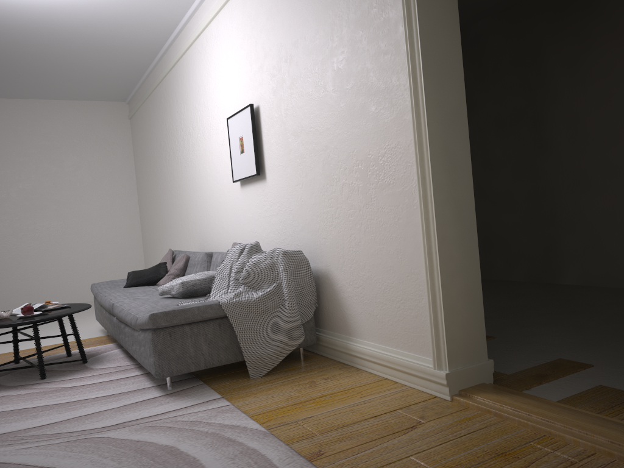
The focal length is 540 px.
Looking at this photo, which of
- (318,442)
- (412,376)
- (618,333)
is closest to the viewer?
(318,442)

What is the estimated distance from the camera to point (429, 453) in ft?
6.84

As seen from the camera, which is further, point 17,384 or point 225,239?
point 225,239

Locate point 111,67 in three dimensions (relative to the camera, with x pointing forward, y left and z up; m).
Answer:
(7.12, 2.93, 2.21)

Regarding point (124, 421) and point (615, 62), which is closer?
point (124, 421)

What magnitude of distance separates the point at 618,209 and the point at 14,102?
836 centimetres

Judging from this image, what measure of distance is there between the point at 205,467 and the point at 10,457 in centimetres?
98

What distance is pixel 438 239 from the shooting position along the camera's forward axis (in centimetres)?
263

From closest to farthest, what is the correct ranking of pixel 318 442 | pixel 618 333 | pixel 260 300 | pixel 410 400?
pixel 318 442
pixel 410 400
pixel 260 300
pixel 618 333

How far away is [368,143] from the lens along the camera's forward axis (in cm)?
305

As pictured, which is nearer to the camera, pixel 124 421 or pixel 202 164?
pixel 124 421

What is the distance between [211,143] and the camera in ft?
17.9

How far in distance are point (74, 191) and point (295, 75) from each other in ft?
20.3

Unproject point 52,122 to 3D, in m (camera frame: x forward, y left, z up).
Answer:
(8.44, 4.39, 1.76)

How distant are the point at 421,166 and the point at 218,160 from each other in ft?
10.2

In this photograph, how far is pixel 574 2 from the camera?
5530mm

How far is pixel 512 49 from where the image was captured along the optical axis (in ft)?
20.5

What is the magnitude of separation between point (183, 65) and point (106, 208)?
3.70m

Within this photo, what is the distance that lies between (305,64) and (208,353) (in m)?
1.98

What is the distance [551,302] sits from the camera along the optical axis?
4.97 metres

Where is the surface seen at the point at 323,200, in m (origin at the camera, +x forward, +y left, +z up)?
(3.57, 0.07, 0.23)

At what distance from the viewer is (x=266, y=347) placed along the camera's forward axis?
3.36m

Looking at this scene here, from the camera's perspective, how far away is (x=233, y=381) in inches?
131
